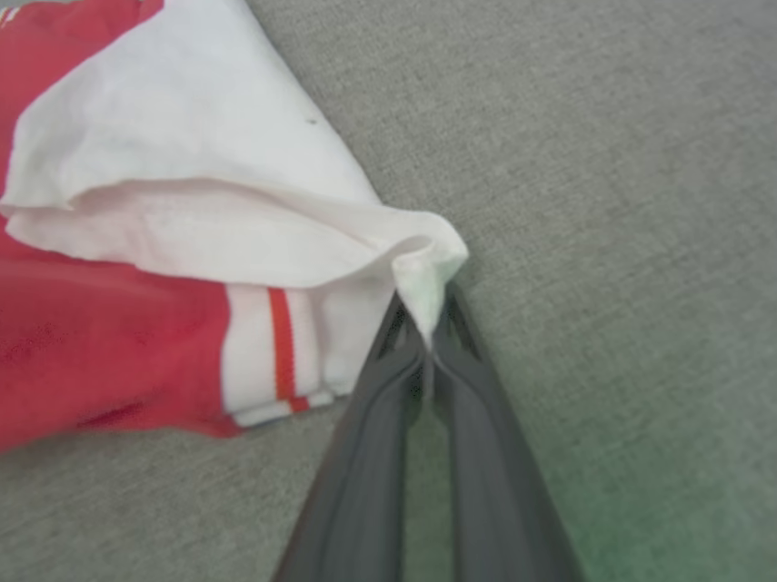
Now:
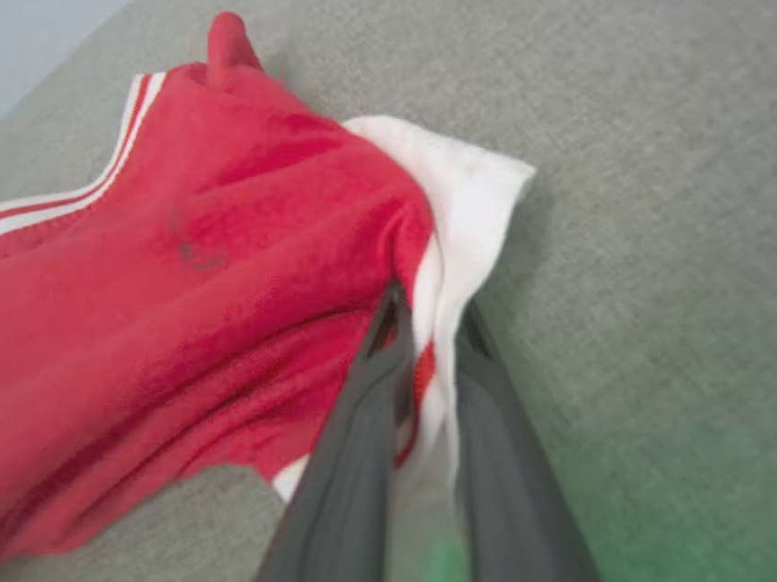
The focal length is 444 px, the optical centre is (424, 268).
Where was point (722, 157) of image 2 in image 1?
[595, 71]
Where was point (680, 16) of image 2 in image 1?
out of view
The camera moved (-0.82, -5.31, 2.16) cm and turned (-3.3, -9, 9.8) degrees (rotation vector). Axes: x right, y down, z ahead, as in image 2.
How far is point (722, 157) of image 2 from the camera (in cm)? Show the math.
In image 1: (595, 71)
Lens distortion: small
Without the rotation = (595, 71) rotated by (3.3, 9, -9.8) degrees = (644, -12)
Disparity in y = -12 − 157 = -169 px
Pixels from centre = -12 − 268 = -280 px
Depth = (focal length × move down − pixels from centre × move ahead) ÷ disparity = (444 × (-5.31) − (-280) × 2.16) ÷ (-169) = (-2357.64 − (-604.8)) ÷ (-169) = -1752.84 ÷ (-169) = 10.4 cm
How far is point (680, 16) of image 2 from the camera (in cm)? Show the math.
In image 1: out of view, so can't triangulate
Estimated depth ≈ 12.0 cm
